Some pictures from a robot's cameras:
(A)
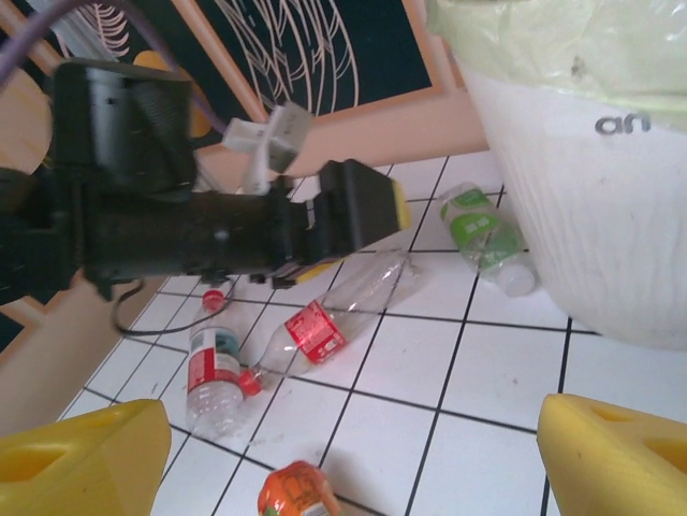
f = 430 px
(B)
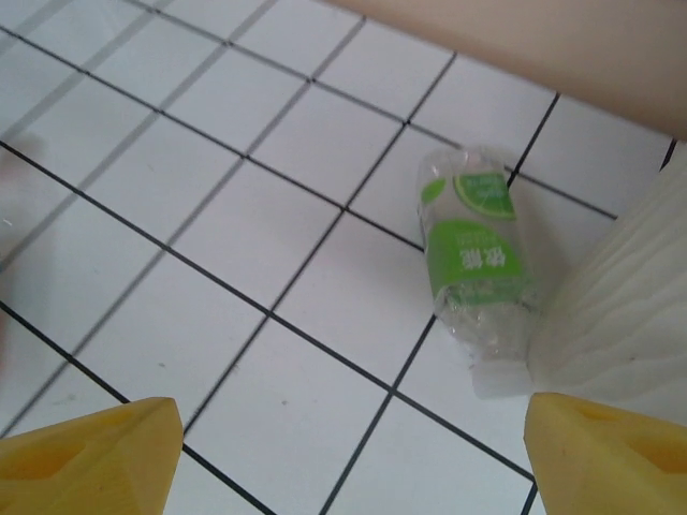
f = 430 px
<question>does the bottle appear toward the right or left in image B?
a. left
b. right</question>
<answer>b</answer>
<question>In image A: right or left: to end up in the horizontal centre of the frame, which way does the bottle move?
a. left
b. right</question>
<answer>a</answer>
